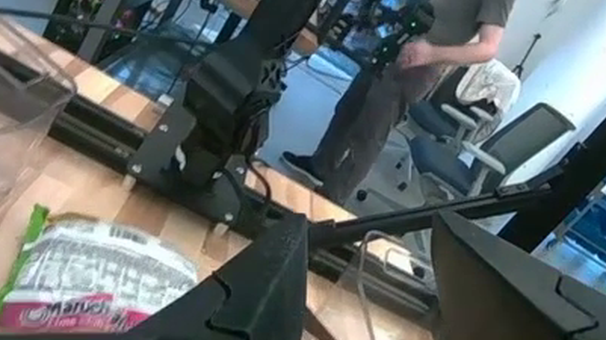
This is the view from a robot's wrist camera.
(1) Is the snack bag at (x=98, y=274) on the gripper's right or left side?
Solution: left
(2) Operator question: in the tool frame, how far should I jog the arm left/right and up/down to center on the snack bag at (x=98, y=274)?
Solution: left: 176 mm / down: 145 mm
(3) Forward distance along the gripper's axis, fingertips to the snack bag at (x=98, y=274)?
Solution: 197 mm
